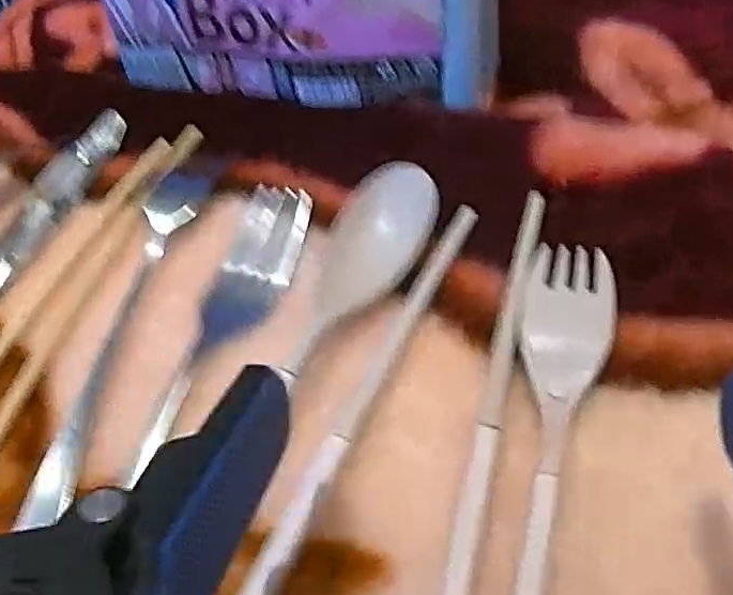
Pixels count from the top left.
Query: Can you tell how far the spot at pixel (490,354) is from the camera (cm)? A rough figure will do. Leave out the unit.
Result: 18
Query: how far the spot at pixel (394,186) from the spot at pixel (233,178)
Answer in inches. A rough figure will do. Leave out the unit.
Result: 3
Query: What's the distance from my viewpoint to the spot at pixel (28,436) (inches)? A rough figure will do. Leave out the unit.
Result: 7
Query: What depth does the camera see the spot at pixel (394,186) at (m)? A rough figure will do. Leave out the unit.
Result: 0.21
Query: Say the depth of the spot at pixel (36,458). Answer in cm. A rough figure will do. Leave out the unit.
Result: 18
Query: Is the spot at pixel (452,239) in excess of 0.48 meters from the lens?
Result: no
